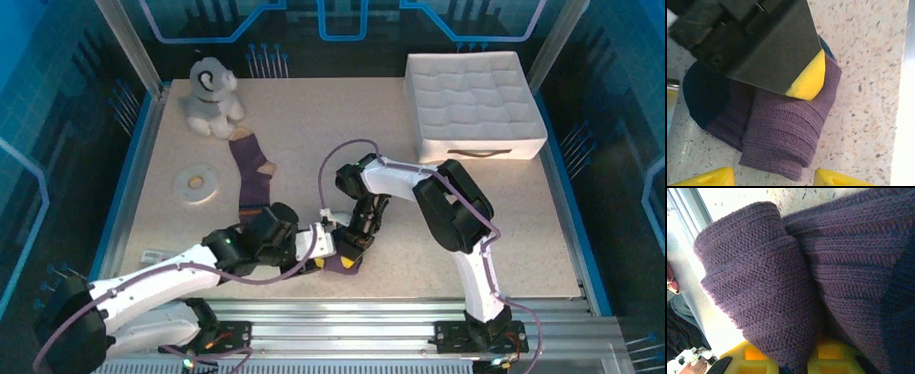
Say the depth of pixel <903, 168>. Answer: Approx. 17.7 centimetres.
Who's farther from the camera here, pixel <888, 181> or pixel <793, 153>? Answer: Pixel <888, 181>.
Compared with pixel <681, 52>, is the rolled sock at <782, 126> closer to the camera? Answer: Yes.
